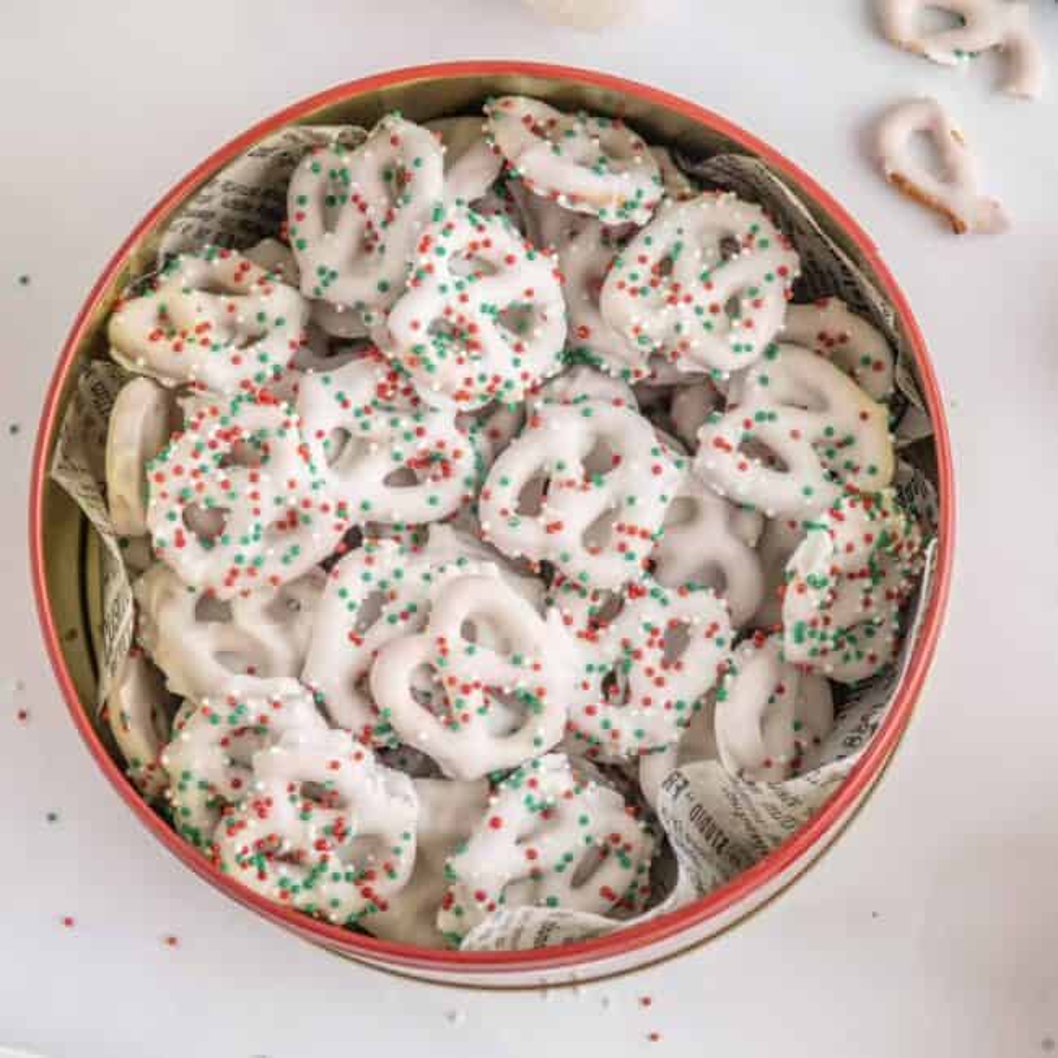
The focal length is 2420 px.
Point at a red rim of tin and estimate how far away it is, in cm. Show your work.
Pixel: (622, 935)
Edges: (381, 75), (622, 954)
Apparent size = sqrt((622 - 381)^2 + (954 - 75)^2) = 911 px
Physical size: about 18.7 cm
Distance = focal length * physical size / apparent size = 2420 * 18.7 / 911 = 49.7 cm
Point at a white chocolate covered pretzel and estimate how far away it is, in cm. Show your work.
Pixel: (549, 850)
Edges: (451, 883), (640, 822)
Apparent size = sqrt((640 - 451)^2 + (883 - 822)^2) = 199 px
Physical size: about 4.3 cm
Distance = focal length * physical size / apparent size = 2420 * 4.3 / 199 = 52.3 cm
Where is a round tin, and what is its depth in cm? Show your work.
Pixel: (75, 537)
Edges: (368, 82), (570, 980)
Apparent size = sqrt((570 - 368)^2 + (980 - 82)^2) = 920 px
Physical size: about 19.9 cm
Distance = focal length * physical size / apparent size = 2420 * 19.9 / 920 = 52.3 cm
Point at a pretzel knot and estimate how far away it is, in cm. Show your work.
Pixel: (371, 624)
Edges: (329, 715), (409, 550)
Apparent size = sqrt((409 - 329)^2 + (715 - 550)^2) = 183 px
Physical size: about 4.0 cm
Distance = focal length * physical size / apparent size = 2420 * 4.0 / 183 = 52.9 cm
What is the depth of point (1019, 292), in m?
0.57
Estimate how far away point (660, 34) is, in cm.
57.3
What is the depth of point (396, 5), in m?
0.58
